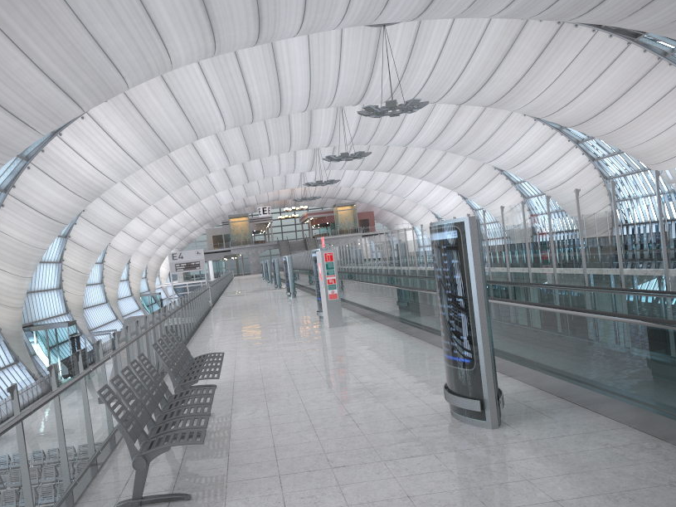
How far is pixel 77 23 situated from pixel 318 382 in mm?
20170

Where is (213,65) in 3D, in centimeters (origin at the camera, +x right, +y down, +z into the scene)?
(-705, -1065, 4152)

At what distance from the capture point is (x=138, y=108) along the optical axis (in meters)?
42.2

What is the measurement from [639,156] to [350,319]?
41.6 m

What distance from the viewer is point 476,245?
6513mm

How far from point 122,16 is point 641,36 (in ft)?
101

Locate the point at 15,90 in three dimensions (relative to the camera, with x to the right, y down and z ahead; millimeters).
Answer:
(-11683, -5918, 26259)

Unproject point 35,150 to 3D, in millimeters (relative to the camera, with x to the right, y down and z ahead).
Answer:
(-17021, -5784, 40775)

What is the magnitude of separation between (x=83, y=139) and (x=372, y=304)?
29.3 meters

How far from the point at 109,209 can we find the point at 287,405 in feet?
187

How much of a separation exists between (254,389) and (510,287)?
4884mm

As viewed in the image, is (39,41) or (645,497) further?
(39,41)

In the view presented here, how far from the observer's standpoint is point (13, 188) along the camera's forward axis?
137 ft

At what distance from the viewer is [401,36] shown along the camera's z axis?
43.0m

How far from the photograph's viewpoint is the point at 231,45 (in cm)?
3169

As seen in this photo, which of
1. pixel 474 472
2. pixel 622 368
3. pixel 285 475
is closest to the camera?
pixel 474 472

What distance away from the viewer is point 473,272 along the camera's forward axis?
6.52 metres

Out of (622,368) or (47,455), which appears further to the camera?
(622,368)

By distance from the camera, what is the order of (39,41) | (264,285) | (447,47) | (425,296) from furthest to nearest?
(264,285), (447,47), (39,41), (425,296)

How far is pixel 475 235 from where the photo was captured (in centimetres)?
651

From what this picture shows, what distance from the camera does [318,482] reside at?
5.47 metres

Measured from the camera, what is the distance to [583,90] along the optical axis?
157ft

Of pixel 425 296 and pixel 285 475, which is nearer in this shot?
pixel 285 475
